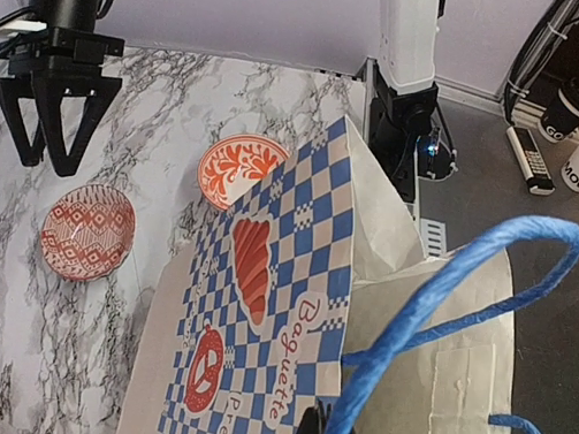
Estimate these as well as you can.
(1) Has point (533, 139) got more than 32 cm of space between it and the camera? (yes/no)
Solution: Yes
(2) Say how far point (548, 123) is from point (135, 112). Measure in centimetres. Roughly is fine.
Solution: 75 cm
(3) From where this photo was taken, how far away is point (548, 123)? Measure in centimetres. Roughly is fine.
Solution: 63 cm
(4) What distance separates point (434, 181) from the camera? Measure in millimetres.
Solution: 549 mm
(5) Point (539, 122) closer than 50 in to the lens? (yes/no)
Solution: Yes
